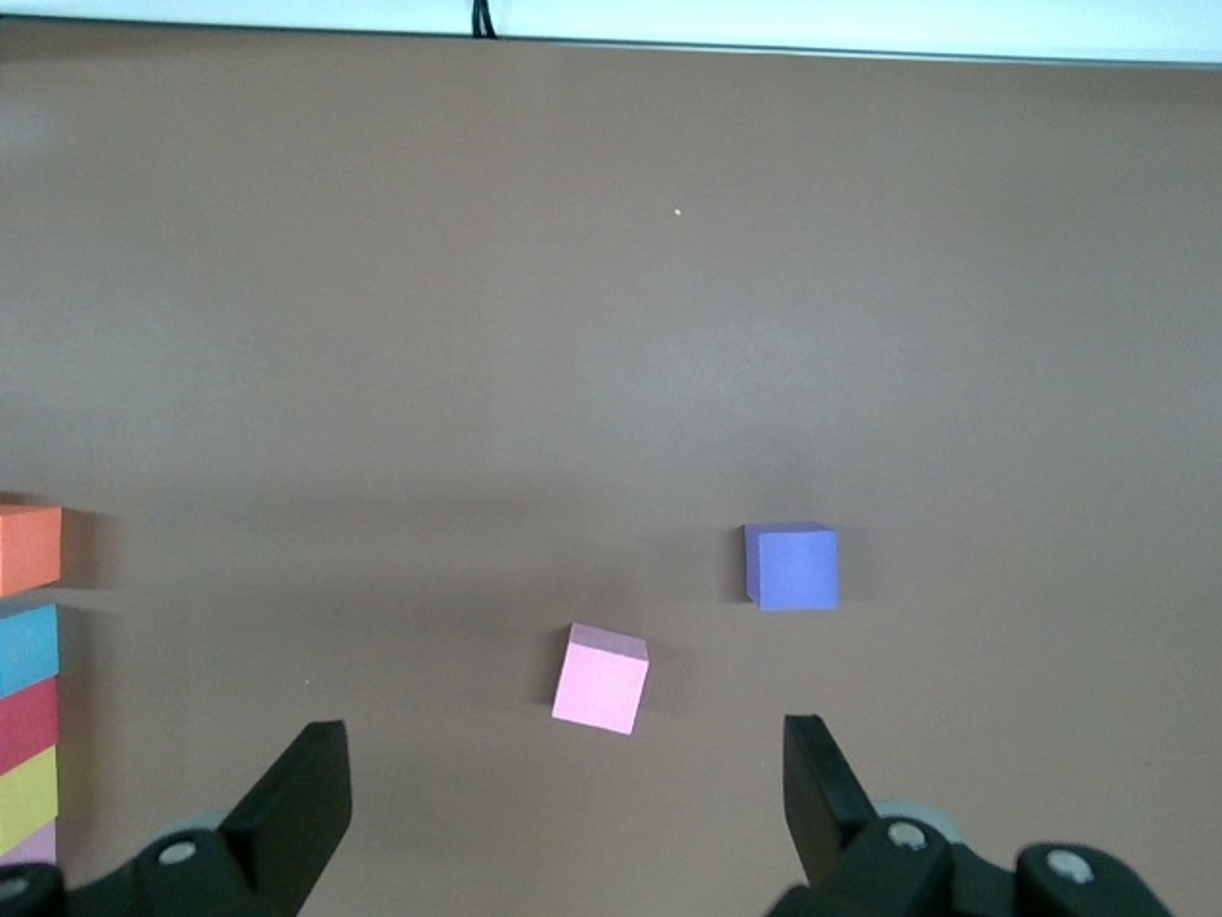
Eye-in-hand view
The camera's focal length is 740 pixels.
Q1. From the camera's perspective, is 'to the right of the blue block at (791, 554)' a wrong description of where the orange block at (27, 526) is?
1) yes
2) no
A1. 1) yes

Q2. Which direction, right or left as seen in the image, should the orange block at (27, 526) be nudged to get it closer to the pink block at (604, 669)?
1) right
2) left
A2. 1) right

Q3. Zoomed in at the bottom of this image and scrolling up, which of the orange block at (27, 526) or the pink block at (604, 669) comes into view first?
1) the pink block
2) the orange block
A3. 1) the pink block

Q4. Quick one: tapping the pink block at (604, 669) to move it farther from the blue block at (791, 554). left or right side, as seen in the image?
1) right
2) left
A4. 1) right

